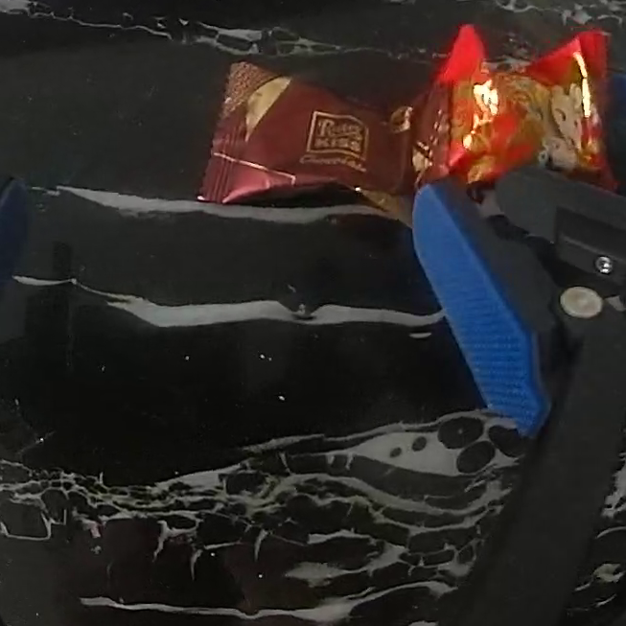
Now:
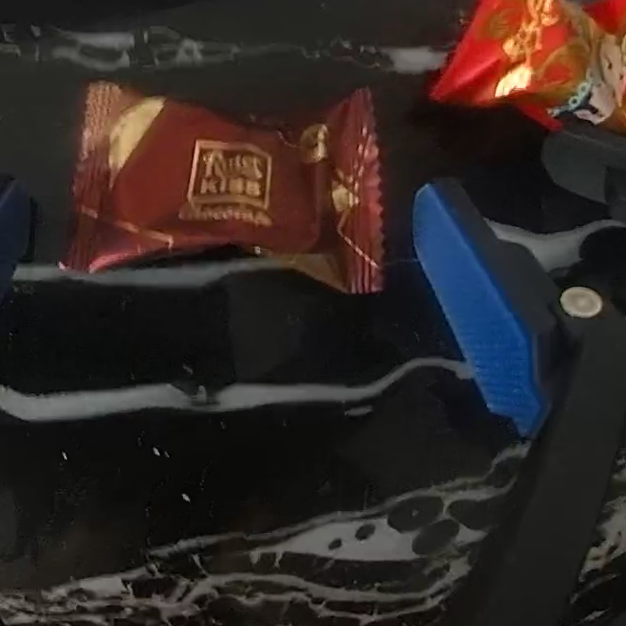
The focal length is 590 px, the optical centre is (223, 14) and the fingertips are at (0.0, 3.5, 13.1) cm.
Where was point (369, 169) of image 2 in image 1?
[441, 139]
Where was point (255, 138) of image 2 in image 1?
[357, 113]
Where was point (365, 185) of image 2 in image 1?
[438, 151]
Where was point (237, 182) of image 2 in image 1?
[343, 141]
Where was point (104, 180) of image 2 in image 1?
[241, 134]
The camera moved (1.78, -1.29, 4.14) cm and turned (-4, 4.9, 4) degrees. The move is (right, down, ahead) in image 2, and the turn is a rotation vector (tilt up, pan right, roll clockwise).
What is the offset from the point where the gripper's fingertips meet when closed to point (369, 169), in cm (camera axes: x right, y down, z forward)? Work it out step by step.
Same point in image 1: (441, 139)
Lens distortion: significant, but it mostly cancels in the depth
With the camera's turn undone = (441, 139) rotated by (4, -4.9, -4) degrees = (390, 81)
Shift in y = 81 − 169 = -88 px
Pixels from centre = 81 − 14 = 67 px
Depth = (focal length × move down − pixels from centre × move ahead) / shift = (590 × (-1.29) − 67 × 4.14) / (-88) = (-761.1 − 277.38) / (-88) = -1038.48 / (-88) = 11.8 cm
Right of the camera ≈ 3.1 cm
Down from the camera ≈ 3.2 cm
Offset = (right, down, depth) − fingertips = (3.1, 3.2, 11.8) − (0.0, 3.5, 13.1) = (3.1, -0.3, -1.3) cm
Would the fingertips close on that exact spot? maybe
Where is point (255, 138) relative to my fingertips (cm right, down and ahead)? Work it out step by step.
Same point in image 1: (357, 113)
Lens distortion: small
With the camera's turn undone = (357, 113) rotated by (4, -4.9, -4) degrees = (309, 62)
Shift in y = 62 − 138 = -76 px
Pixels from centre = 62 − 14 = 48 px
Depth = (focal length × move down − pixels from centre × move ahead) / shift = (590 × (-1.29) − 48 × 4.14) / (-76) = (-761.1 − 198.72) / (-76) = -959.82 / (-76) = 12.6 cm
Right of the camera = (x − centre x) × depth / focal length = (255 − 223) × 12.6 / 590 = 0.7 cm
Down from the camera = (y − centre y) × depth / focal length = (138 − 14) × 12.6 / 590 = 2.6 cm
Offset = (right, down, depth) − fingertips = (0.7, 2.6, 12.6) − (0.0, 3.5, 13.1) = (0.7, -0.9, -0.5) cm
Would the fingertips close on that exact spot? yes
